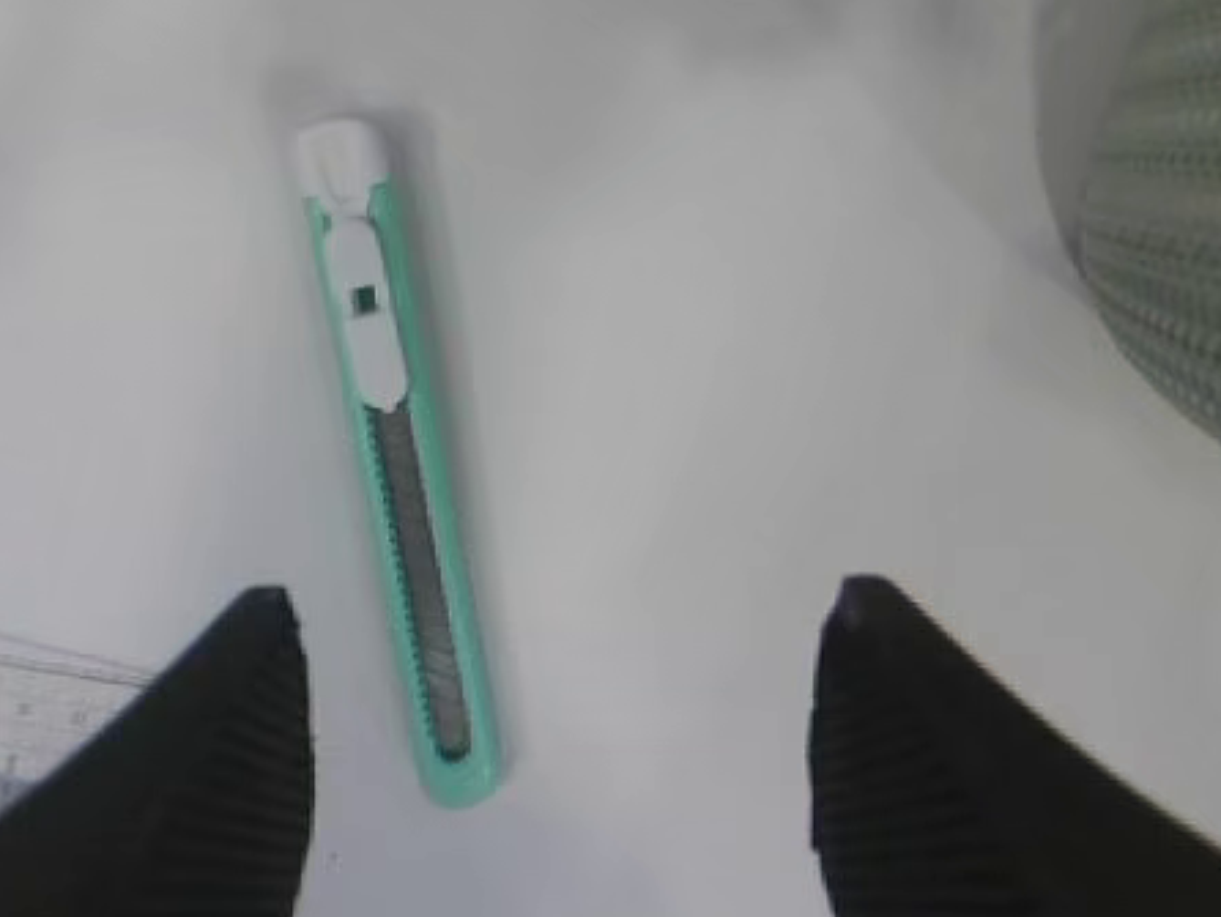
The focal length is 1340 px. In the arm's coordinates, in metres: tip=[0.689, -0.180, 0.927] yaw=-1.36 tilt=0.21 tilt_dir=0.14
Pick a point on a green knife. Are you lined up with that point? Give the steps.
Green knife: at (403, 463)
Going straight down, the gripper lands at: (529, 324)
Gap right in the picture ≈ -0.023 m
Gap up in the picture ≈ -0.023 m
Picture right, in the arm's axes = (cos(yaw), sin(yaw)) = (cos(-1.36), sin(-1.36)) = (0.209, -0.978)
Picture up, in the arm's axes = (-sin(yaw), cos(yaw)) = (0.978, 0.209)
Move = gap right × picture right + gap up × picture up = -0.023 × (0.209, -0.978) + (-0.023) × (0.978, 0.209) = (-0.027, 0.018) m
Goal = tip + move = (0.689, -0.180) + (-0.027, 0.018) = (0.662, -0.162) m
Distance to move = √((-0.027)² + 0.018²) = 0.032 m
Lined up (within 0.02 m)? 0.032 ≥ 0.02, so no
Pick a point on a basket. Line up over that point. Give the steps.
Basket: at (1219, 143)
Going straight down, the gripper lands at: (529, 324)
Gap right in the picture ≈ 0.090 m
Gap up in the picture ≈ 0.037 m
Picture right, in the arm's axes = (cos(yaw), sin(yaw)) = (cos(-1.36), sin(-1.36)) = (0.209, -0.978)
Picture up, in the arm's axes = (-sin(yaw), cos(yaw)) = (0.978, 0.209)
Move = gap right × picture right + gap up × picture up = 0.090 × (0.209, -0.978) + 0.037 × (0.978, 0.209) = (0.055, -0.080) m
Goal = tip + move = (0.689, -0.180) + (0.055, -0.080) = (0.744, -0.260) m
Distance to move = √(0.055² + (-0.080)²) = 0.097 m
Lined up to begin with (within 0.02 m)? 0.097 ≥ 0.02, so no
